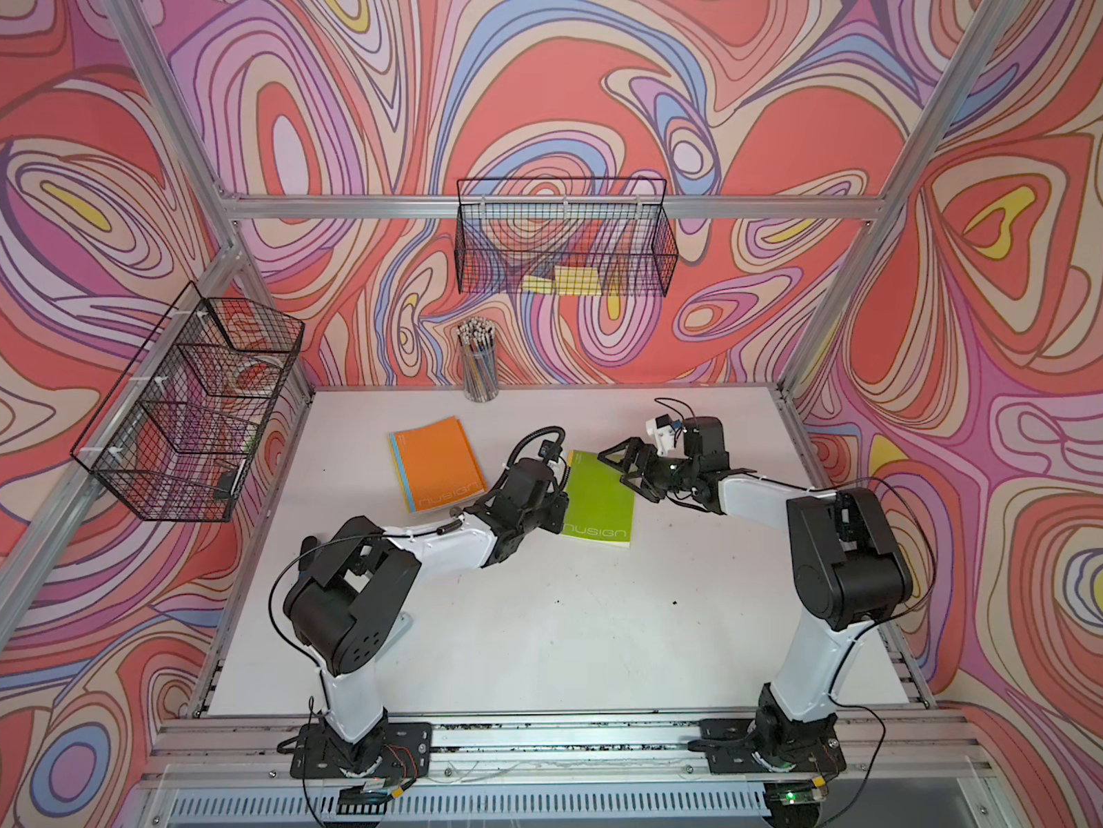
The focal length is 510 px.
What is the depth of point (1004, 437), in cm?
70.2
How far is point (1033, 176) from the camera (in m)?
0.663
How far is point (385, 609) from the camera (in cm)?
47.6
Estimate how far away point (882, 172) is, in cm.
88.2
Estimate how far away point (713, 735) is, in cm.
75.4
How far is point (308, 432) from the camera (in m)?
1.157
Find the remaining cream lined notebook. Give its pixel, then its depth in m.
(436, 464), 1.055 m
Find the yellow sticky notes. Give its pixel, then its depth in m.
(579, 282), 0.841 m
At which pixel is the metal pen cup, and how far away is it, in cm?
(480, 350), 108.9 cm
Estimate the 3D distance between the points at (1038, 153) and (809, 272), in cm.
39.0
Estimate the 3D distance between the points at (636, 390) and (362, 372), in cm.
66.8
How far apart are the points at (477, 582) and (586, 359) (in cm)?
58.5
